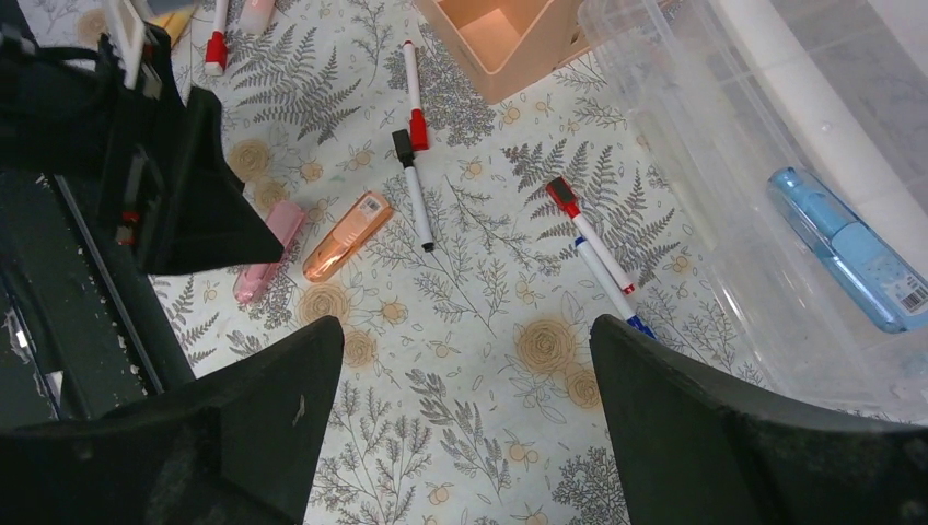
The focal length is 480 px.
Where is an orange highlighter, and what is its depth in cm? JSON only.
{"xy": [369, 213], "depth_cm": 36.8}
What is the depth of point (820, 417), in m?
0.069
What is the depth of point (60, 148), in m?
0.228
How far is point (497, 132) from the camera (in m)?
0.397
